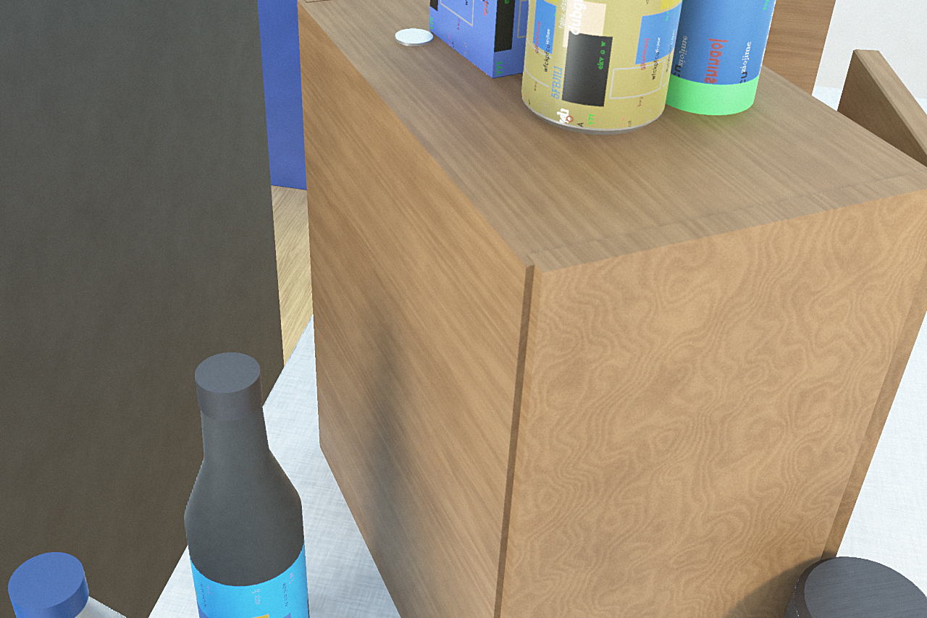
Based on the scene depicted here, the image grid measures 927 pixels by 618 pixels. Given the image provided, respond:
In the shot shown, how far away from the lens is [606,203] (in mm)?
422

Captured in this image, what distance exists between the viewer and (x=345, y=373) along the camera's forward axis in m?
0.67

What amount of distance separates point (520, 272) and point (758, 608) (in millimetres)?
305

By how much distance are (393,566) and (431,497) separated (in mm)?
126

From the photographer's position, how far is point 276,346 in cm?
178.4

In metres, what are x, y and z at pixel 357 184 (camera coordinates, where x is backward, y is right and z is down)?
(-0.557, -0.056, -0.065)

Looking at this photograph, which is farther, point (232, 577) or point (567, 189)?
point (232, 577)

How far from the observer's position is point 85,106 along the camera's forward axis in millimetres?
1052

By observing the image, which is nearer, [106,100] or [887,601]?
[887,601]

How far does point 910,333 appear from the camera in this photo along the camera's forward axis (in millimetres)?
503

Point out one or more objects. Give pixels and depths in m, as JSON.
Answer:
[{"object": "coin", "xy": [413, 37], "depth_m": 0.547}]

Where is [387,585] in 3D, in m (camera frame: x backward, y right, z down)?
(-0.681, -0.049, 0.177)

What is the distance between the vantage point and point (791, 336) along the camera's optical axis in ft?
1.51

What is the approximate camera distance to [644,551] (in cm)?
50.8

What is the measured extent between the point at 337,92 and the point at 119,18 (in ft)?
2.10

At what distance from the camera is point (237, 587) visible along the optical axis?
1.770ft

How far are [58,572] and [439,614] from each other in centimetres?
21.6

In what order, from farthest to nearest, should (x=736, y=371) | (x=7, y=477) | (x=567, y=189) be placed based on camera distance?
(x=7, y=477) → (x=736, y=371) → (x=567, y=189)
